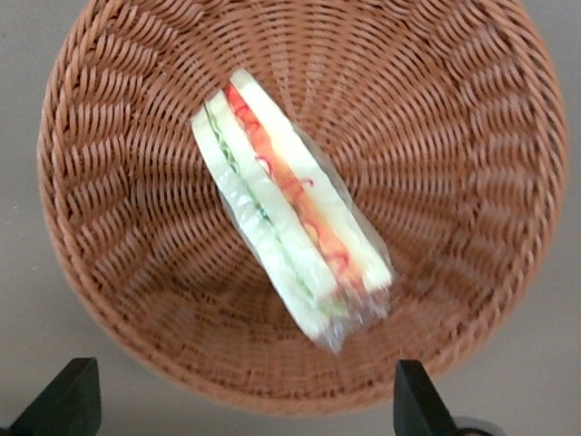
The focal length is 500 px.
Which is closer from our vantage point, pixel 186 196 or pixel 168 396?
pixel 186 196

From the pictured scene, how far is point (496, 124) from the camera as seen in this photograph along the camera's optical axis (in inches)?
11.68

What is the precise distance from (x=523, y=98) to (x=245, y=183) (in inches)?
6.27

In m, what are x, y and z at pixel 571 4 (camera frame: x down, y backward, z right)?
(-0.133, -0.309, 0.175)

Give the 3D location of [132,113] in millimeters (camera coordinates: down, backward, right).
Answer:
(-65, -310, -98)

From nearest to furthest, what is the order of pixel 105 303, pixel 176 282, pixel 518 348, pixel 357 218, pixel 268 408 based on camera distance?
pixel 357 218 < pixel 105 303 < pixel 268 408 < pixel 176 282 < pixel 518 348

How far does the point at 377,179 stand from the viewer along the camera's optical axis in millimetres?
318

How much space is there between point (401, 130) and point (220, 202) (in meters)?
0.121

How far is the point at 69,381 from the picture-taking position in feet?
0.432

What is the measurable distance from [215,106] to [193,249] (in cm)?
9.7

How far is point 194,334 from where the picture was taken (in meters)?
0.327

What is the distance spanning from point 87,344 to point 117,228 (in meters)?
0.103

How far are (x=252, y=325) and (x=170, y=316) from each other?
5.8 cm

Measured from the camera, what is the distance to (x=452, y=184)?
0.321 meters

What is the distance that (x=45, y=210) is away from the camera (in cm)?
27.9

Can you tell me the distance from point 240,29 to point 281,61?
1.22 inches

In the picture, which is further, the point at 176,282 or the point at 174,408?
the point at 174,408

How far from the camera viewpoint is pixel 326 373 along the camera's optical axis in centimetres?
32.7

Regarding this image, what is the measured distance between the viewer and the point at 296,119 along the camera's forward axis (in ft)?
1.002

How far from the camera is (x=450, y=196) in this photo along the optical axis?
32.3 cm

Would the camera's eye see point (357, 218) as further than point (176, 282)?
No

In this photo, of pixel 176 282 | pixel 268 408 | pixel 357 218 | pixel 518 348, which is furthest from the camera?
pixel 518 348

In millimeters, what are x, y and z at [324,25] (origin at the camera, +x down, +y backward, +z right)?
(-114, -294, 20)
